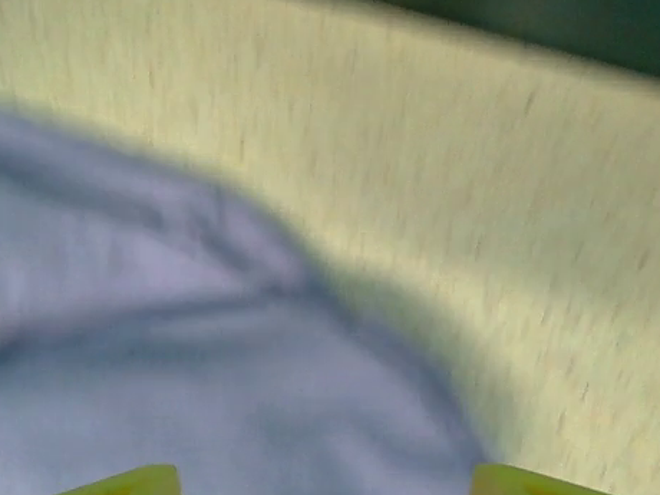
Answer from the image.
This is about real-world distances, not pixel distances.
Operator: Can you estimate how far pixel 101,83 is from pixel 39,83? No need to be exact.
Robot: 3 centimetres
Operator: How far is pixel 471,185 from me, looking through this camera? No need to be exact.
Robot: 31 centimetres
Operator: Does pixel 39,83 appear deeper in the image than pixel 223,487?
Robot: yes
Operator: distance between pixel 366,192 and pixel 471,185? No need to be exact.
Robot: 6 centimetres
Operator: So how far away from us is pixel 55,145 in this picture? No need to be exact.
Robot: 30 centimetres
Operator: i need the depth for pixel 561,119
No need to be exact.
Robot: 33 centimetres
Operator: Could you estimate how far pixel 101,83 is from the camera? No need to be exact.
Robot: 31 centimetres
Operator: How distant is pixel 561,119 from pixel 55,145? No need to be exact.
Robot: 28 centimetres
